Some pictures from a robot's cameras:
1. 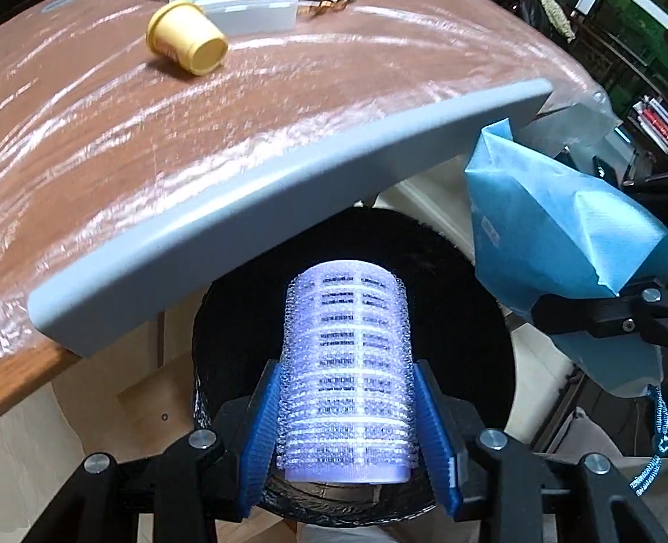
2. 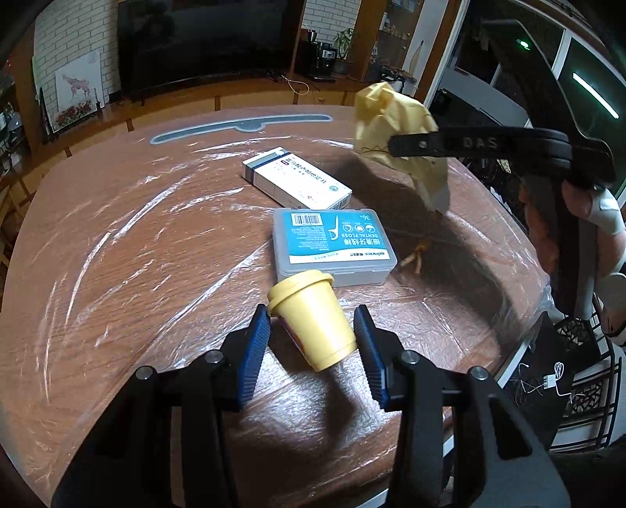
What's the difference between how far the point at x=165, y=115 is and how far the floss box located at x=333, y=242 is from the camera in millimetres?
904 millimeters
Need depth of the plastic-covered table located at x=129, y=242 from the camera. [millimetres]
149 millimeters
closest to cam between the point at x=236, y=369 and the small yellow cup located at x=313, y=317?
The point at x=236, y=369
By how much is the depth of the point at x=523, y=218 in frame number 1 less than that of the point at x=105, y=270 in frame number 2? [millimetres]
23 millimeters
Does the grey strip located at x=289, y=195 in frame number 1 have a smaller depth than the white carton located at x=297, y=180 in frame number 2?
Yes
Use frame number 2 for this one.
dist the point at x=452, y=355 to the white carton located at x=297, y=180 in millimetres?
187 millimeters
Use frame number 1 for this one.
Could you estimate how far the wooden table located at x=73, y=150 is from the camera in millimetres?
123 millimeters
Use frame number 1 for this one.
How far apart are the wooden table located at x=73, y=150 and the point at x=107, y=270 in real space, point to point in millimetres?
84 millimeters
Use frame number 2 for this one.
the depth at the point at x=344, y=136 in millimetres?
302 millimeters
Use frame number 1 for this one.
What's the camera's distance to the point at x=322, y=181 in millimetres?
120 millimeters
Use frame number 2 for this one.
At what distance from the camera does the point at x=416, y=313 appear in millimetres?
160 millimeters
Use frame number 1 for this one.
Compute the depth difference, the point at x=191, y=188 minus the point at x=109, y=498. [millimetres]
70 millimeters
